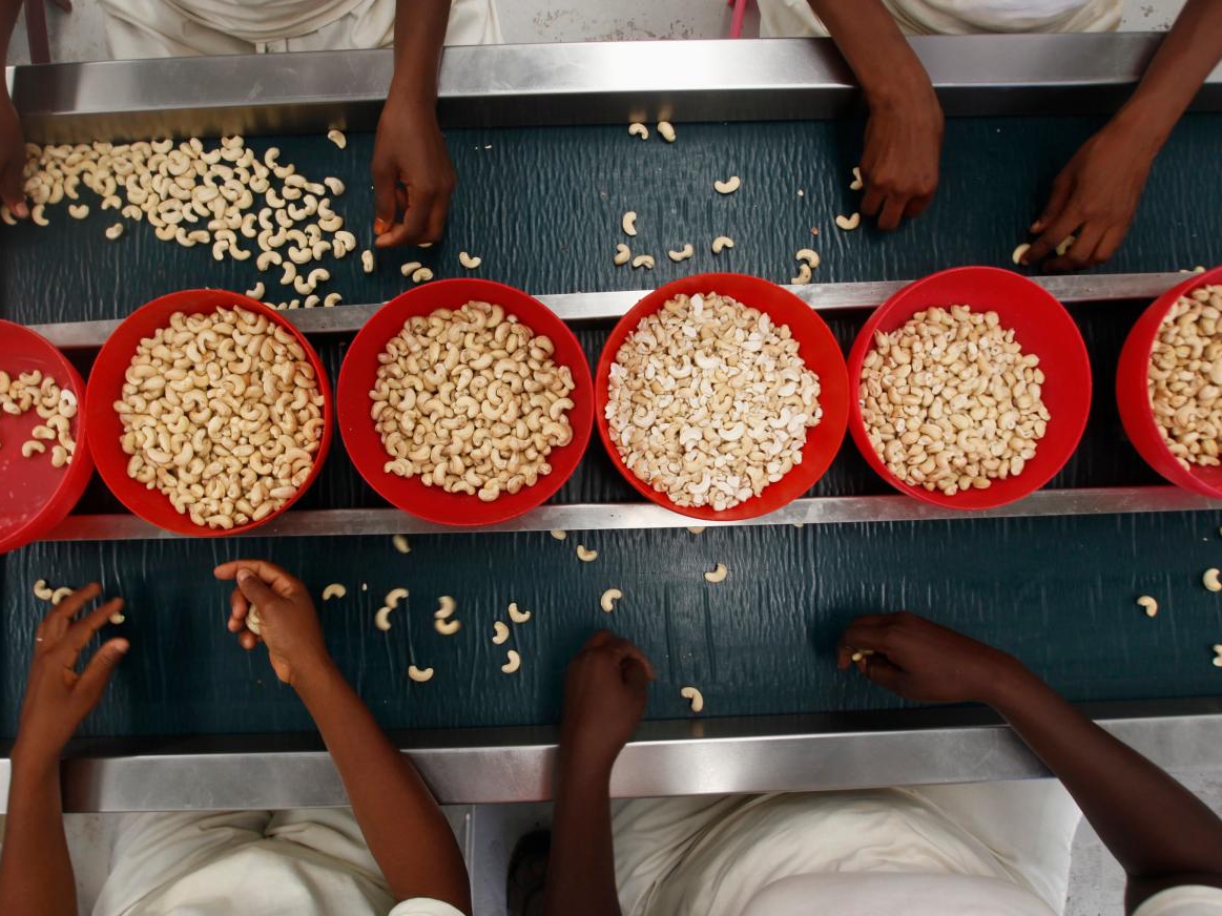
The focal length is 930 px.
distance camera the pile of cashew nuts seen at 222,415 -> 36.0 inches.
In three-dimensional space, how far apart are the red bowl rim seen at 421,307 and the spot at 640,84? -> 13.2 inches.
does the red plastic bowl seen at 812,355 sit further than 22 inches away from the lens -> Yes.
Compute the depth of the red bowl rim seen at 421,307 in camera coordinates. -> 37.2 inches.
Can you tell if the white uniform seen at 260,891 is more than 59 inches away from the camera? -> No.
